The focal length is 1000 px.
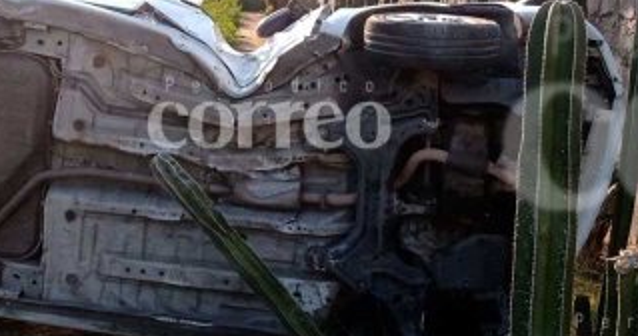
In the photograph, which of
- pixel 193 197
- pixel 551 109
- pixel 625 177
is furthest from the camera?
pixel 625 177

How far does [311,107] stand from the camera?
4.19 metres

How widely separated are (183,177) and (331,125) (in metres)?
0.98

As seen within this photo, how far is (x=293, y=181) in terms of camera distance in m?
4.26

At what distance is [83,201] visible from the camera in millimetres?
4207

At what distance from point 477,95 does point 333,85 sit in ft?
1.95

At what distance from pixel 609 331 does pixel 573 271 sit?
0.74m

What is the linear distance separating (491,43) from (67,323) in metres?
2.09

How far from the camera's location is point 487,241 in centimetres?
418

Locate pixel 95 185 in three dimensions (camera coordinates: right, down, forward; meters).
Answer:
(-0.96, 0.07, 4.28)

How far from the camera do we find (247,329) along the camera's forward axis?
4209mm

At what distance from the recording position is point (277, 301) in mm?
3526

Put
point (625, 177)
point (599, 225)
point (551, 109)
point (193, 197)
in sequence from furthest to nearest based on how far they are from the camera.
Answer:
point (599, 225)
point (625, 177)
point (193, 197)
point (551, 109)

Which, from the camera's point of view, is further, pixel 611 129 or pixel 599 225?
pixel 599 225

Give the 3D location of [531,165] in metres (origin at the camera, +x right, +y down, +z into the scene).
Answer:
(0.45, -0.01, 2.16)

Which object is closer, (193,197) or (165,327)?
(193,197)

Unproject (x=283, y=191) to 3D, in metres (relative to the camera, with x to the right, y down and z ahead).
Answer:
(-0.15, 0.10, 4.24)

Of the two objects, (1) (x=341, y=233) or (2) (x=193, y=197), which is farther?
(1) (x=341, y=233)

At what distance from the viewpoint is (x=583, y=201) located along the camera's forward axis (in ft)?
13.9

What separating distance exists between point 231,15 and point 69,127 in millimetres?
19080

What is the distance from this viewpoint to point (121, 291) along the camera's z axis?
4271 mm

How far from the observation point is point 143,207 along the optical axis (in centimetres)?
421

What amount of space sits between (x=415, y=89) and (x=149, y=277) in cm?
137
